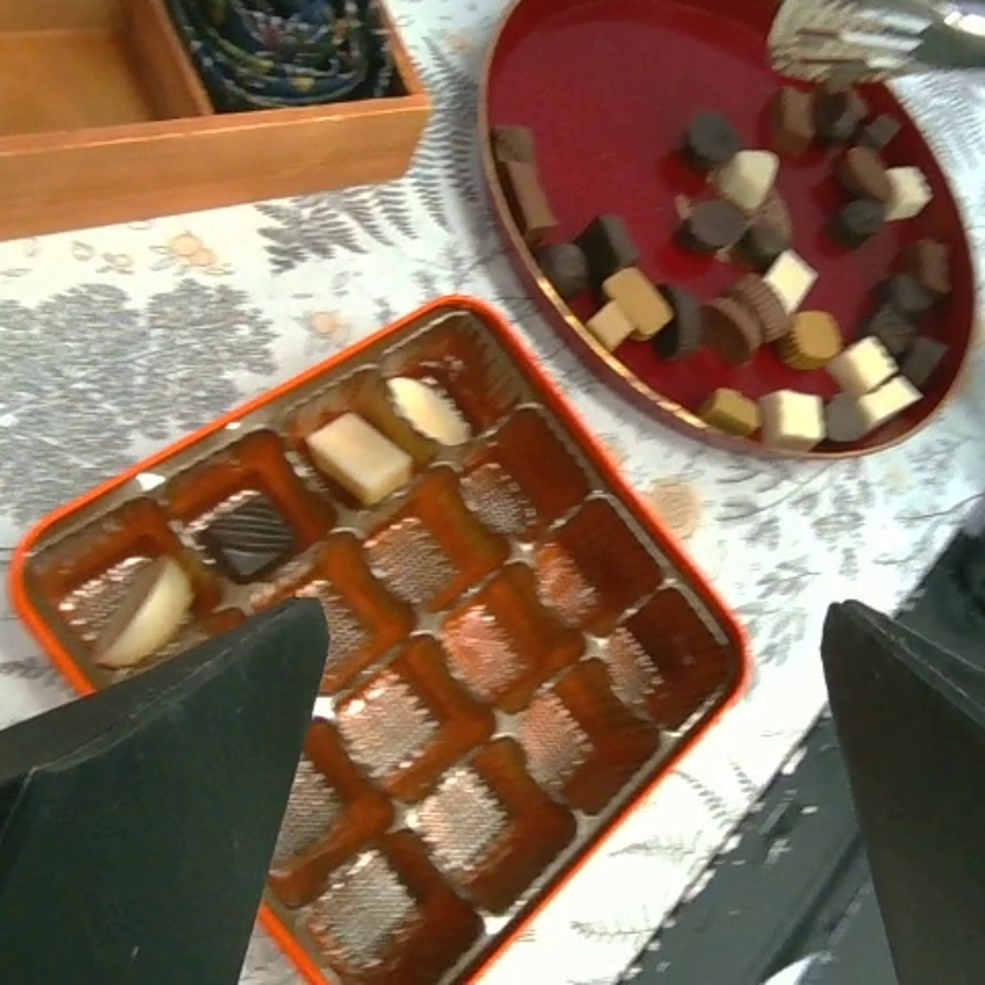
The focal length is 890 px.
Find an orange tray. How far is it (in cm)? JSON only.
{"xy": [536, 641], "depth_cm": 32.4}
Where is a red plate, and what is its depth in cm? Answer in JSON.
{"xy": [604, 66], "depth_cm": 47.1}
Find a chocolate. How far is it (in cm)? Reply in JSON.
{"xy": [713, 142], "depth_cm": 46.0}
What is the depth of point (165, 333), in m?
0.33
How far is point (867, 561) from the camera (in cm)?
44.3
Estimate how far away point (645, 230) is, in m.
0.44
